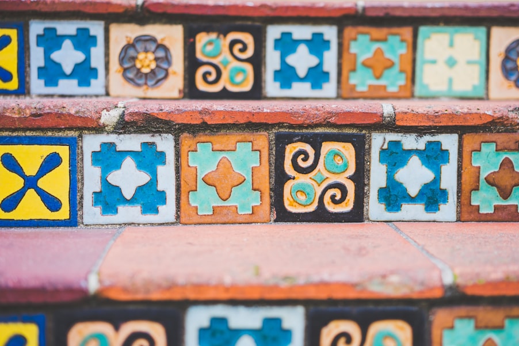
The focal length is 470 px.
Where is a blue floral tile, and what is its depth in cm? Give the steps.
Pixel: (67, 57)
Endpoints: (30, 27), (105, 90)
Size in pixels = √((105 − 30)² + (90 − 27)²) = 98 px
Physical size ≈ 19.5 cm
Depth = focal length × physical size / size in pixels = 470 × 19.5 / 98 = 93.5 cm
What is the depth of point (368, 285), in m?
0.652
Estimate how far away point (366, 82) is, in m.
0.977
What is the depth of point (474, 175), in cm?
85.7
